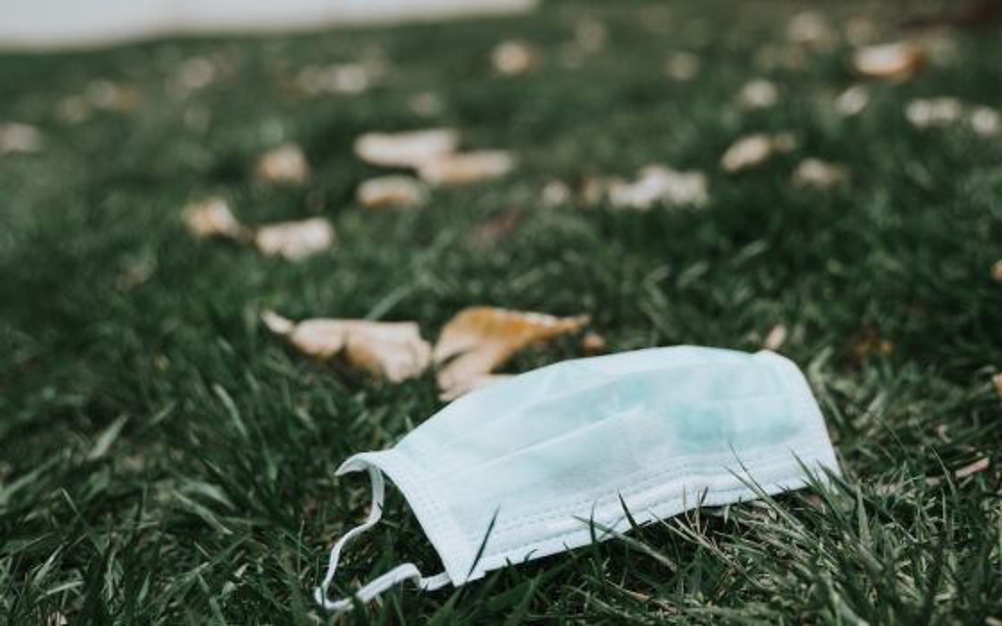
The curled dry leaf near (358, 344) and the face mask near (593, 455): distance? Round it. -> About 6 inches
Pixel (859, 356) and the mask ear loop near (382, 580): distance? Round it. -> About 11 inches
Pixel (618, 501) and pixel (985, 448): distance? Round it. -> About 6 inches
